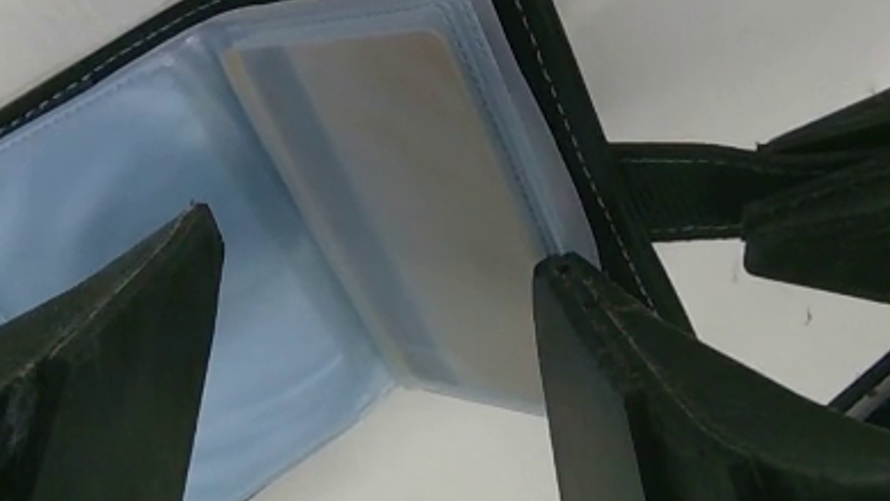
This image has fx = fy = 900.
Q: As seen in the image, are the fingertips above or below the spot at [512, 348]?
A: above
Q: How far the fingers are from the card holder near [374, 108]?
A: 27 mm
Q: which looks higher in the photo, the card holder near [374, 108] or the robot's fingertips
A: the card holder near [374, 108]
